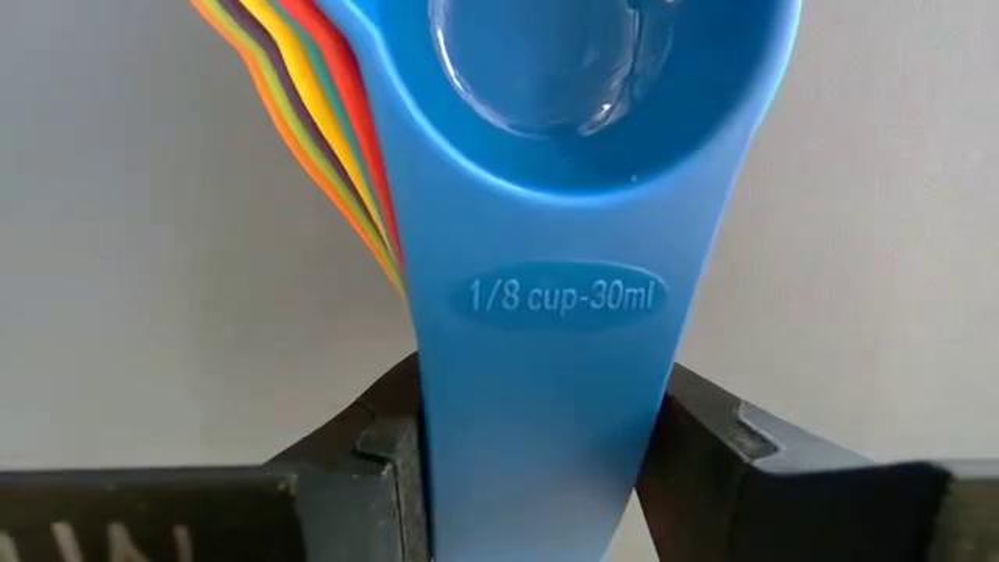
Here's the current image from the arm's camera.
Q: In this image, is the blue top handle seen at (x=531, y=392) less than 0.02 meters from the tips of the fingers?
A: No.
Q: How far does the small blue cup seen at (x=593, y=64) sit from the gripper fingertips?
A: Approximately 2.4 inches.
